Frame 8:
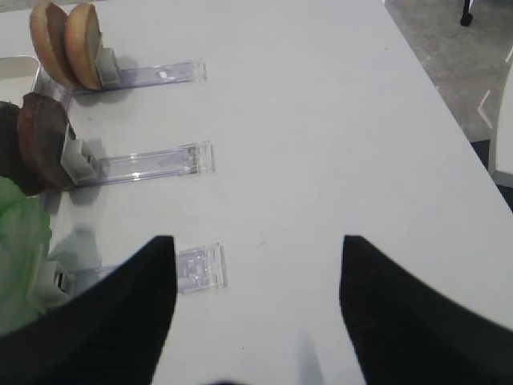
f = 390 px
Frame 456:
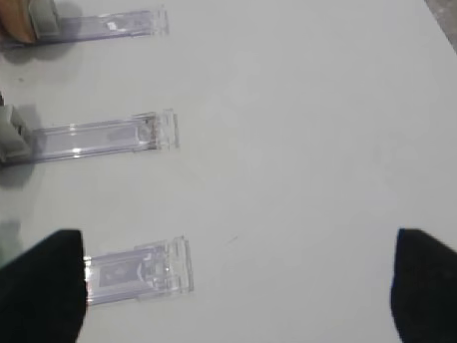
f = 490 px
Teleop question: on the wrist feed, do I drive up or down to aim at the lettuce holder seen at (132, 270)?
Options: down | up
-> down
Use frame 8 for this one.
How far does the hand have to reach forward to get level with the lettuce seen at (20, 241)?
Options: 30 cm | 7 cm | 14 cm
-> 14 cm
